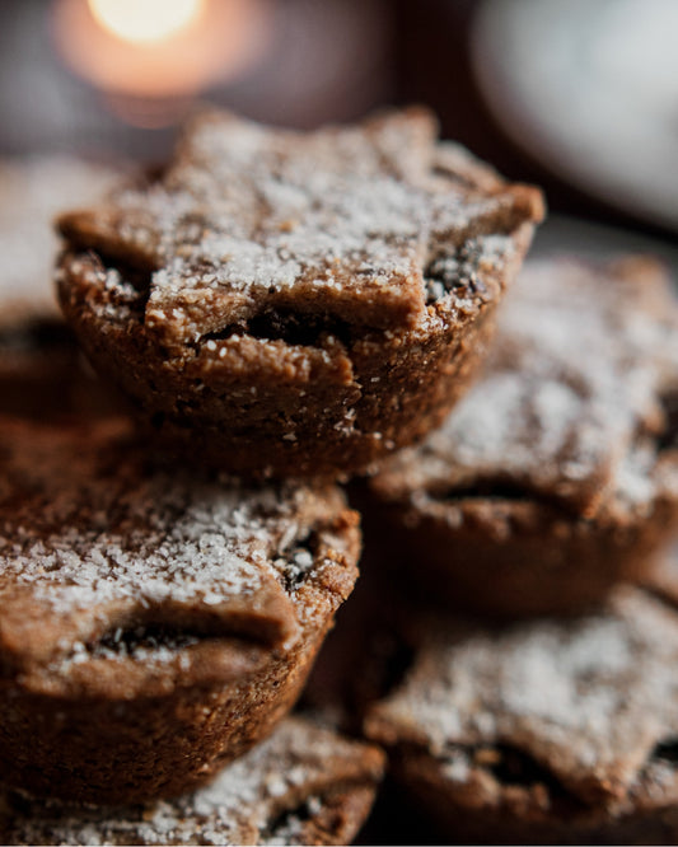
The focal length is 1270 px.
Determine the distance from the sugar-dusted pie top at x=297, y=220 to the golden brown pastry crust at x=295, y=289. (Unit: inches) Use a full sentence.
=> Between the sugar-dusted pie top at x=297, y=220 and the golden brown pastry crust at x=295, y=289, the distance is 0.7 inches.
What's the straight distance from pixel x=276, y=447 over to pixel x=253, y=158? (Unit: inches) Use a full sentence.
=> A string stretched from pixel x=276, y=447 to pixel x=253, y=158 would measure 1.9 inches.
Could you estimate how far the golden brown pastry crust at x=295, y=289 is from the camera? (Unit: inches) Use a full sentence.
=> The golden brown pastry crust at x=295, y=289 sits 6.3 inches from the camera.
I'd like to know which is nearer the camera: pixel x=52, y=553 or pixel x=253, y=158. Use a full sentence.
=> For pixel x=52, y=553 versus pixel x=253, y=158, closer to the camera is pixel x=52, y=553.
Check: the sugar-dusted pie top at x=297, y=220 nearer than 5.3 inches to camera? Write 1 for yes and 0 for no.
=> 0
